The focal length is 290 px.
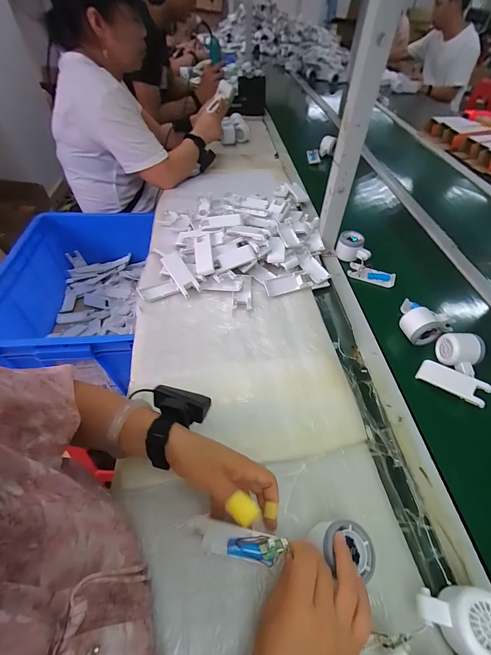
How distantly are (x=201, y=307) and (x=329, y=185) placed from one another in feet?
1.275

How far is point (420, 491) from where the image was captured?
0.373 m

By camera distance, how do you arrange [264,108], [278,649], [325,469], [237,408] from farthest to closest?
[264,108]
[237,408]
[325,469]
[278,649]

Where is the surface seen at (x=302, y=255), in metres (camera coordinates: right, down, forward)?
(0.133, -0.159, 0.676)

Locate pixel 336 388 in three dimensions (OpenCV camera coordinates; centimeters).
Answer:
(15.1, 10.4, 47.0)

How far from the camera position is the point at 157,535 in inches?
13.18

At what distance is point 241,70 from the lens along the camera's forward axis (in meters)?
1.456

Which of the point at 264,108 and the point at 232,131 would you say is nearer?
the point at 232,131

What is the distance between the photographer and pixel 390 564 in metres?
0.320

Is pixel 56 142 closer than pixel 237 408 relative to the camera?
No

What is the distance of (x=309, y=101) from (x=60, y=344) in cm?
239.7

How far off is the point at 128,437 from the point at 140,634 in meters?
0.177

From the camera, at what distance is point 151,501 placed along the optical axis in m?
0.359

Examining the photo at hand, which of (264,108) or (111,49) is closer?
(111,49)

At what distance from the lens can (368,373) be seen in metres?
0.499

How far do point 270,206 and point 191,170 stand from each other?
1.187ft

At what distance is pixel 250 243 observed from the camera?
2.158 feet

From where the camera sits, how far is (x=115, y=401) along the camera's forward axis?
1.183ft

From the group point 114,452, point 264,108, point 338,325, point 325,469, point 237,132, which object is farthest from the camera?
point 264,108

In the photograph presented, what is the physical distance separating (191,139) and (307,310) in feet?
2.268

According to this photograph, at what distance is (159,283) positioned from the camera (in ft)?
2.061

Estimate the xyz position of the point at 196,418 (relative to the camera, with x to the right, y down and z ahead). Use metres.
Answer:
(-0.061, 0.119, 0.368)

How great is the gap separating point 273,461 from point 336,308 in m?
0.333
